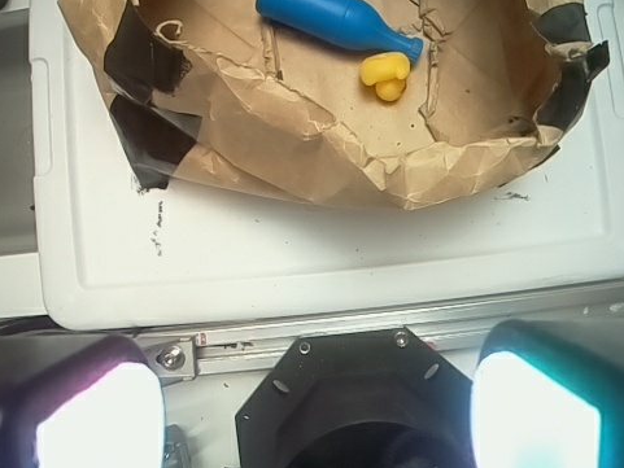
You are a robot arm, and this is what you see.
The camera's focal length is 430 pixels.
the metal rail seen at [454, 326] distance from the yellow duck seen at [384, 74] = 6.7 inches
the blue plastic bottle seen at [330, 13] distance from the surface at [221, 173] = 4.9 inches
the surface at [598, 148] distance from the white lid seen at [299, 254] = 8.5 inches
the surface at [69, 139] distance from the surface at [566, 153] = 13.3 inches
